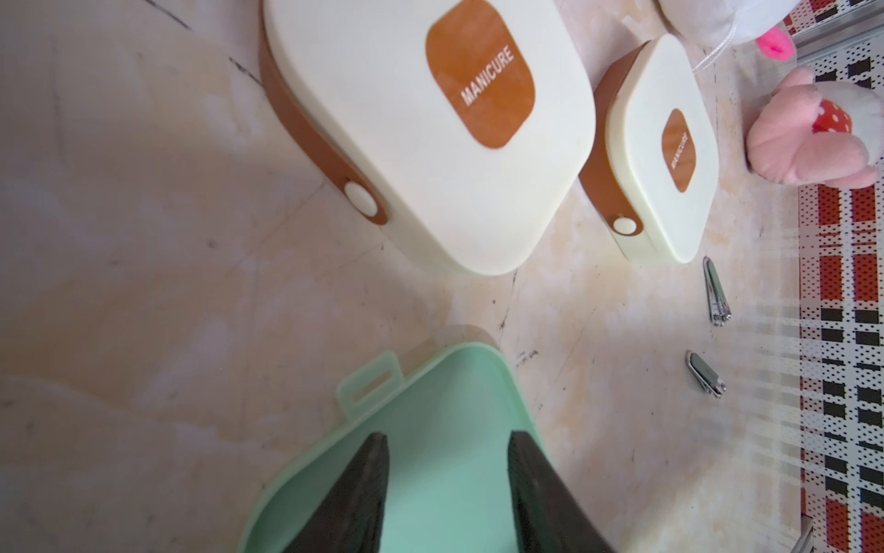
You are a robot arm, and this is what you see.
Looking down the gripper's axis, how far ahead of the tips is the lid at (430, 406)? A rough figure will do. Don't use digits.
two centimetres
